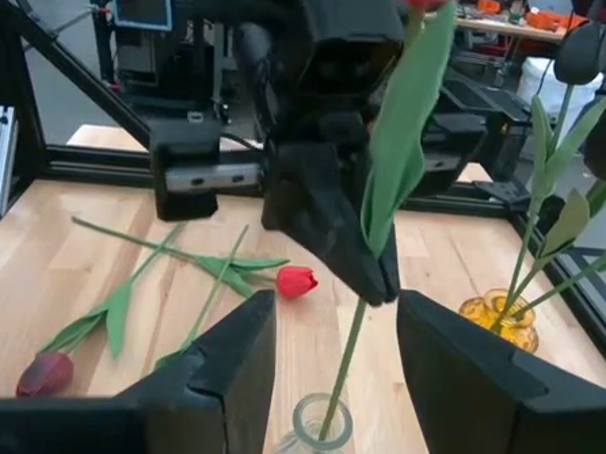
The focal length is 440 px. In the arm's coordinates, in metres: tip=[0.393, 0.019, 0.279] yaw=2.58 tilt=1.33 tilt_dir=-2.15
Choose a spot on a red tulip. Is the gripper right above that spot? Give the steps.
Red tulip: at (46, 377)
Where the gripper would land: below the picture
Offset right in the picture ≈ -0.199 m
Offset up in the picture ≈ 0.147 m
Picture right, in the arm's axes = (cos(yaw), sin(yaw)) = (cos(2.58), sin(2.58)) = (-0.846, 0.533)
Picture up, in the arm's axes = (-sin(yaw), cos(yaw)) = (-0.533, -0.846)
Move = offset right * picture right + offset up * picture up = -0.199 * (-0.846, 0.533) + 0.147 * (-0.533, -0.846) = (0.090, -0.230) m
New position = tip + move = (0.393, 0.019) + (0.090, -0.230) = (0.483, -0.211) m
Distance to move = sqrt(0.090^2 + (-0.230)^2) = 0.247 m
Lined up (within 0.02 m)? 0.247 >= 0.02, so no
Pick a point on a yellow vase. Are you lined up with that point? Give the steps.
Yellow vase: at (480, 309)
Where the gripper would land: below the picture
Offset right in the picture ≈ 0.176 m
Offset up in the picture ≈ 0.215 m
Picture right, in the arm's axes = (cos(yaw), sin(yaw)) = (cos(2.58), sin(2.58)) = (-0.846, 0.533)
Picture up, in the arm's axes = (-sin(yaw), cos(yaw)) = (-0.533, -0.846)
Move = offset right * picture right + offset up * picture up = 0.176 * (-0.846, 0.533) + 0.215 * (-0.533, -0.846) = (-0.263, -0.088) m
New position = tip + move = (0.393, 0.019) + (-0.263, -0.088) = (0.130, -0.069) m
Distance to move = sqrt((-0.263)^2 + (-0.088)^2) = 0.277 m
Lined up (within 0.02 m)? 0.277 >= 0.02, so no
